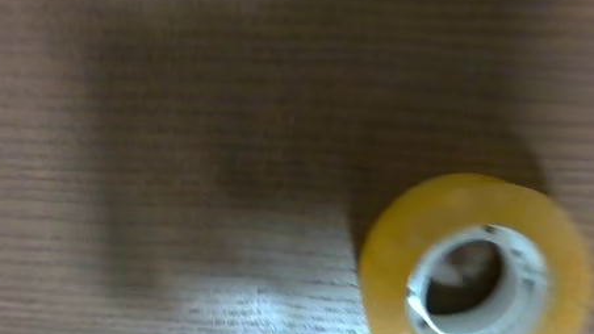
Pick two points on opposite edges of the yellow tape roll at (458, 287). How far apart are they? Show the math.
Physical size ≈ 5.5 cm
Edge pixels: (371, 333), (575, 227)
Size in the image = √((575 - 371)² + (333 - 227)²) = 230 px
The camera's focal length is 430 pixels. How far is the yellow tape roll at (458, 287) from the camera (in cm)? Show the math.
Depth = focal length × physical size / size in the image = 430 × 5.5 / 230 = 10.3 cm
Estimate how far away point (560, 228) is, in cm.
9.9
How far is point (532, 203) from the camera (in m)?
0.099
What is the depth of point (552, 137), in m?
0.111
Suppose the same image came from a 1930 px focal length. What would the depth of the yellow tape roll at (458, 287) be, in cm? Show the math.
Depth = focal length × physical size / size in the image = 1930 × 5.5 / 230 = 46.2 cm
